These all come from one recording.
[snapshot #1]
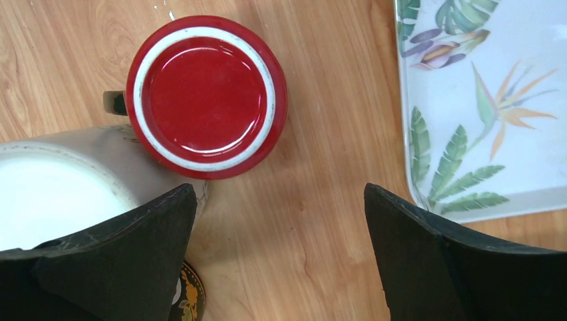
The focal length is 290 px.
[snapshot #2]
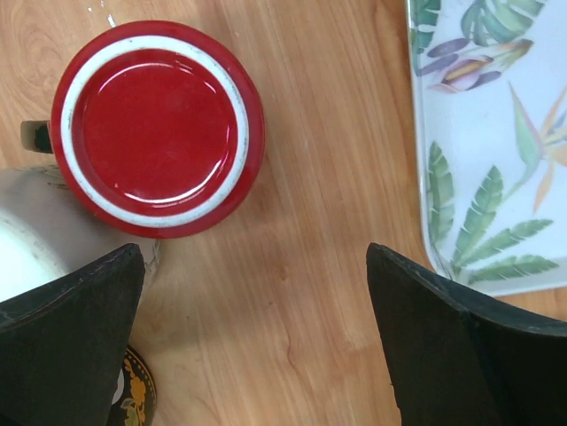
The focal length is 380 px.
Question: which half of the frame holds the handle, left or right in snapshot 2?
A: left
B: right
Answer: A: left

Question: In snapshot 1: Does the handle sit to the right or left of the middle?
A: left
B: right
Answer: A: left

